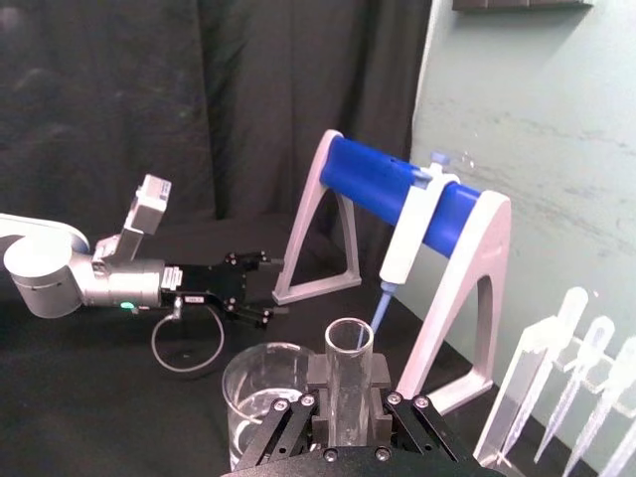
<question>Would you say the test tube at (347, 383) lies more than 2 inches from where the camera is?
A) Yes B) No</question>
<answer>A</answer>
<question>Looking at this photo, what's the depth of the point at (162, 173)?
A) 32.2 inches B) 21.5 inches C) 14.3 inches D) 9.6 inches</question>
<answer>A</answer>
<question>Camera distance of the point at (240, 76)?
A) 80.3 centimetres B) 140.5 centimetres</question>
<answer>A</answer>
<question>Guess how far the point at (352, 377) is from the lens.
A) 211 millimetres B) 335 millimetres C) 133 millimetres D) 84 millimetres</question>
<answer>C</answer>
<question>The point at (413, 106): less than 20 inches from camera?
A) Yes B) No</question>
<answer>B</answer>
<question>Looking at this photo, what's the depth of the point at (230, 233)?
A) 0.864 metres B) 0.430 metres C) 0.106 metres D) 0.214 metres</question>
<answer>A</answer>
